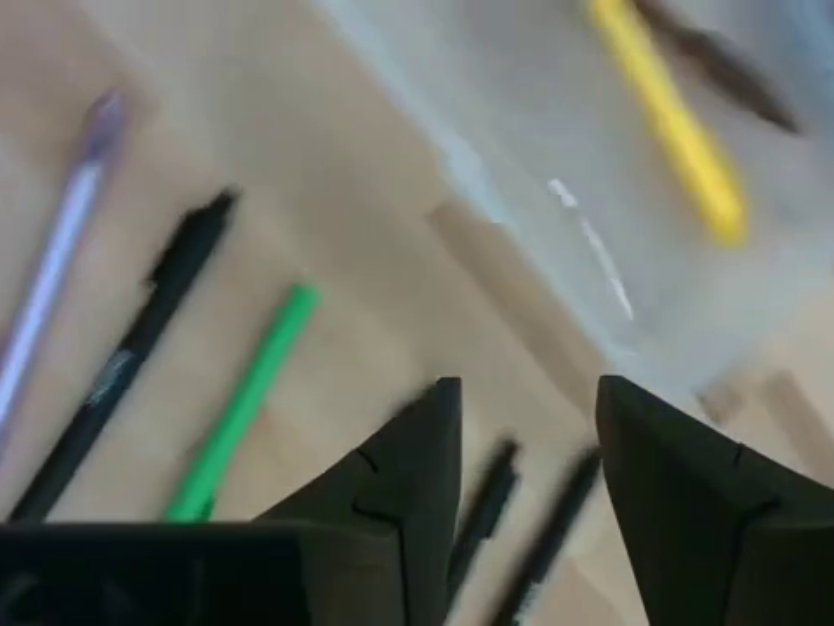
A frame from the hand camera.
- Distance from the jaw tips to the green pen located at [249, 404] along the approach axis?
- around 7.9 centimeters
- Sideways distance, fingertips to the green pen located at [249, 404]?
- left 9.7 centimeters
